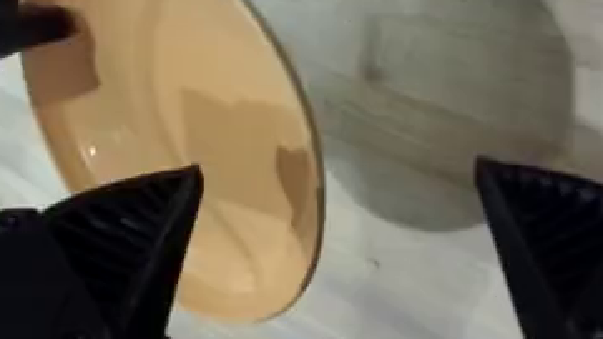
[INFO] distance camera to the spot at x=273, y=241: 0.252 metres.
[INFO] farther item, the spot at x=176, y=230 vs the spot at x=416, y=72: The spot at x=416, y=72.
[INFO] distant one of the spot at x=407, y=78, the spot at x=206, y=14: The spot at x=407, y=78.
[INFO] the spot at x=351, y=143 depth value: 0.430 metres.
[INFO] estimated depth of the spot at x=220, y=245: 0.279 metres.
